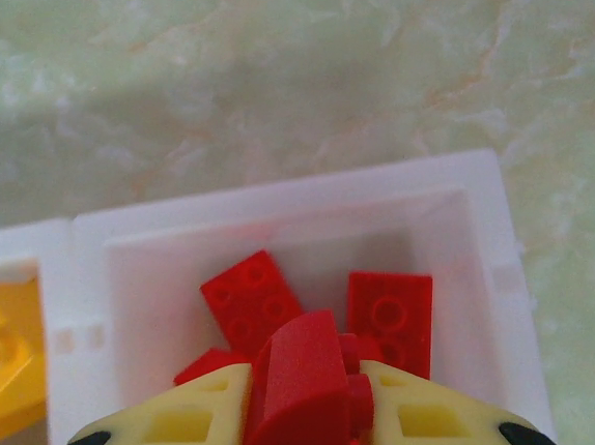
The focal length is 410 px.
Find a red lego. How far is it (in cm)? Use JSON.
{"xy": [390, 306], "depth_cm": 15.5}
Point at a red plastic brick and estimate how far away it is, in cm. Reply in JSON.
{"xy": [252, 301], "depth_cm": 16.2}
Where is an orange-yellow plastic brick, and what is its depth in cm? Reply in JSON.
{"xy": [3, 356], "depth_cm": 11.7}
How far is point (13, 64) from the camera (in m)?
0.215
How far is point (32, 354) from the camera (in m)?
0.119
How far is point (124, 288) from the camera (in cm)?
11.6
